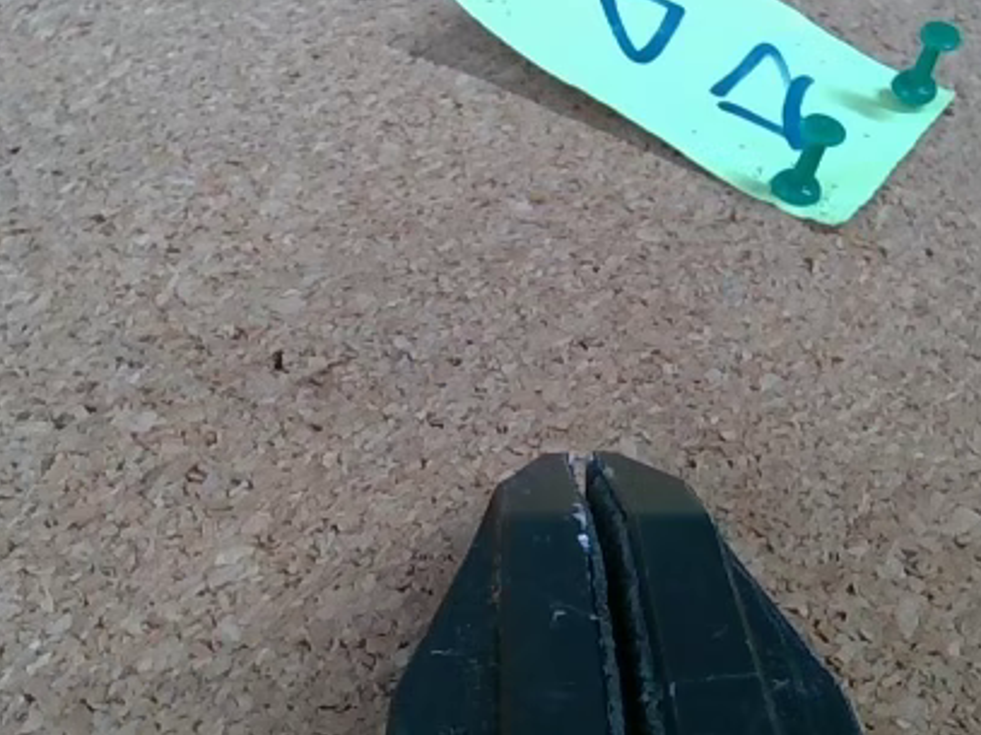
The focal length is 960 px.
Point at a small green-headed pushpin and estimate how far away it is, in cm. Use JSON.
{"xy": [912, 85], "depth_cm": 16.9}
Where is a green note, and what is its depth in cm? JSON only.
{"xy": [606, 1], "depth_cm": 17.8}
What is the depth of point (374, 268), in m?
0.134
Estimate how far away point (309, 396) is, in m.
0.119
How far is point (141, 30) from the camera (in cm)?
16.9
